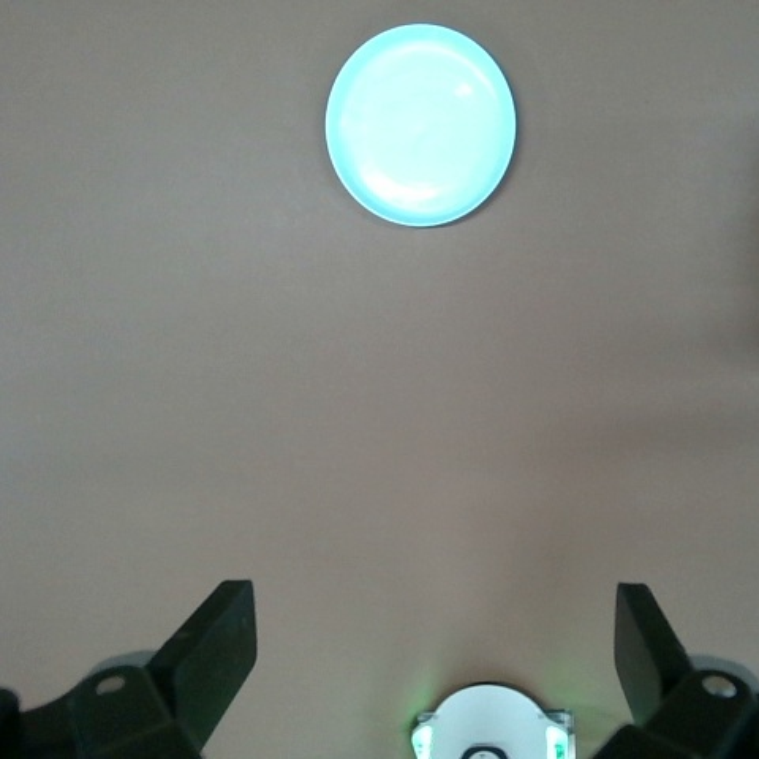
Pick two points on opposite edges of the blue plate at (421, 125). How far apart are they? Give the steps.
Actual span ≈ 18.4 cm
Edge pixels: (326, 124), (514, 124)
Apparent span = 514 − 326 = 188 px
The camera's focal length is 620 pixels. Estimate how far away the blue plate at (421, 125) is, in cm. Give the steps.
Depth = focal length × actual span ÷ apparent span = 620 × 18.4 ÷ 188 = 60.7 cm
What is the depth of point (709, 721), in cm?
9.6
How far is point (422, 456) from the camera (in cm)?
68.0
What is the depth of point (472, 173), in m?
0.607
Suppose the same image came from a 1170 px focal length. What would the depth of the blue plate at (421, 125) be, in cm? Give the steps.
Depth = focal length × actual span ÷ apparent span = 1170 × 18.4 ÷ 188 = 114.5 cm
